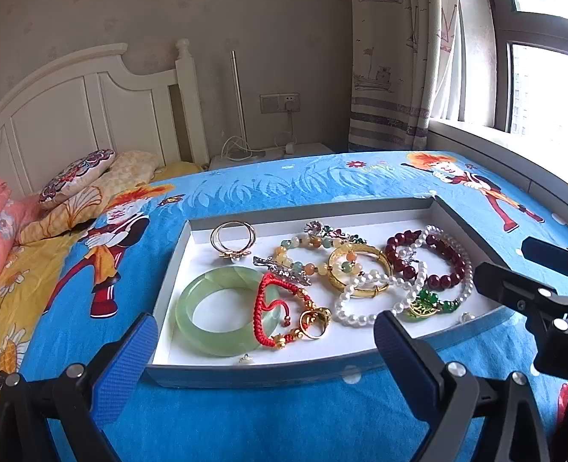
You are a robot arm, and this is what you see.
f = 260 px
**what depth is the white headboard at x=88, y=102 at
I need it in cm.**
83.8 centimeters

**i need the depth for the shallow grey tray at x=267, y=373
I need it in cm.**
13.2 centimeters

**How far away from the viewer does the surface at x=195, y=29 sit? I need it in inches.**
32.7 inches

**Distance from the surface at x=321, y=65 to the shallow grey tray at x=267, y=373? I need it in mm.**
1224 millimeters

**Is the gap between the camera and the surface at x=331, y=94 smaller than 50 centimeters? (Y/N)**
N

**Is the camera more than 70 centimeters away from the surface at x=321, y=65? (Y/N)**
Y

